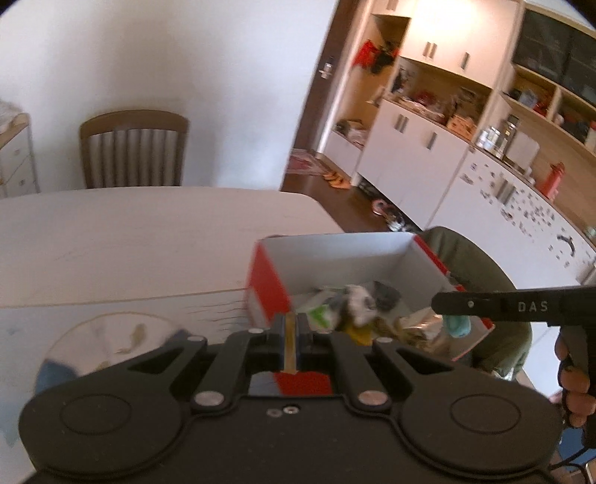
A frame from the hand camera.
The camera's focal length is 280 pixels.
the cardboard box at pixel (266, 283) depth (from camera) ... 30.4 centimetres
the fish-print mat at pixel (122, 335) distance from viewpoint ... 28.2 centimetres
the pale table at pixel (130, 238) z distance from camera ... 40.4 centimetres
the turquoise toy at pixel (457, 325) depth estimate ... 19.0 centimetres
sensor-to-point (380, 139) distance ... 228.8 centimetres
